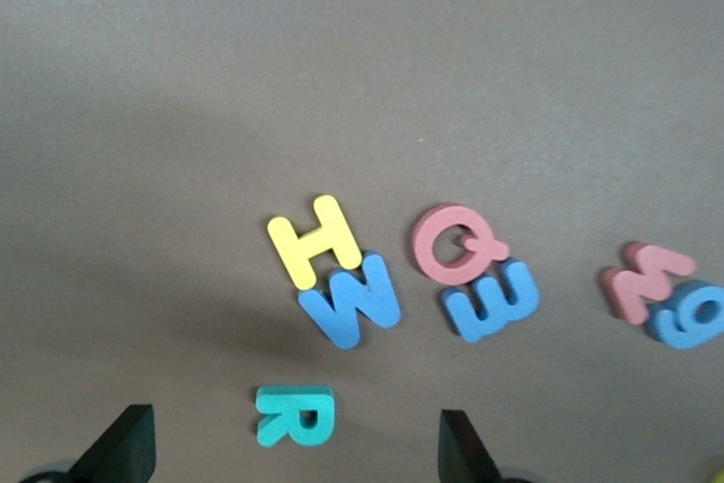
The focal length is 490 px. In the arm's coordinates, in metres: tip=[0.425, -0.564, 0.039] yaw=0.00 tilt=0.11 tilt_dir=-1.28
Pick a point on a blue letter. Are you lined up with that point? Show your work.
Blue letter: pixel (501, 310)
Going straight down, the gripper lands at: (301, 370)
Gap right in the image ≈ 0.085 m
Gap up in the image ≈ 0.027 m
Image right, in the arm's axes = (cos(yaw), sin(yaw)) = (cos(0.00), sin(0.00)) = (1.000, 0.000)
Image up, in the arm's axes = (-sin(yaw), cos(yaw)) = (0.000, 1.000)
Move = gap right × image right + gap up × image up = 0.085 × (1.000, 0.000) + 0.027 × (0.000, 1.000) = (0.085, 0.027) m
New position = tip + move = (0.425, -0.564) + (0.085, 0.027) = (0.510, -0.537) m
Distance to move = √(0.085² + 0.027²) = 0.089 m
Lined up (within 0.02 m)? 0.089 ≥ 0.02, so no
